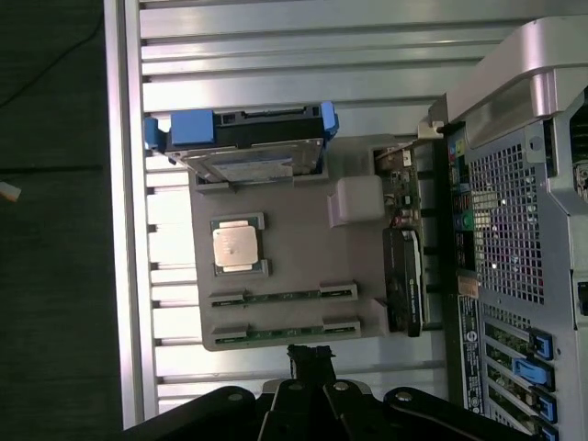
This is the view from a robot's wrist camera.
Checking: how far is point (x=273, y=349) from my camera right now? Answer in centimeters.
Roughly 37.4 cm.
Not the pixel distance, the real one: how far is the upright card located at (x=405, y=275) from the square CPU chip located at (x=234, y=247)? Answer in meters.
Roughly 0.162 m.
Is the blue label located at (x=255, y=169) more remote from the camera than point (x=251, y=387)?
No.
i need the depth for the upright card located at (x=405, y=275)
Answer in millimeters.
Roughly 298 mm.
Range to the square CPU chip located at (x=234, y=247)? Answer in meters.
Roughly 0.357 m.
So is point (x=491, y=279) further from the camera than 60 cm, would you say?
No.
